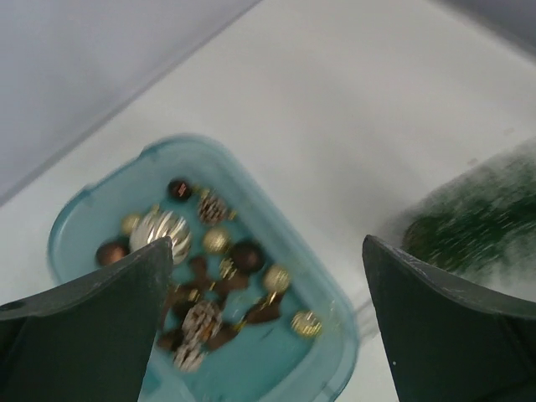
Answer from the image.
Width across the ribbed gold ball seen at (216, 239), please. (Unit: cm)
3.7 cm.
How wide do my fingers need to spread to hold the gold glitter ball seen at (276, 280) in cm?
3.3 cm.
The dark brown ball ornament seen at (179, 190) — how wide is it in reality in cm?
3.4 cm.
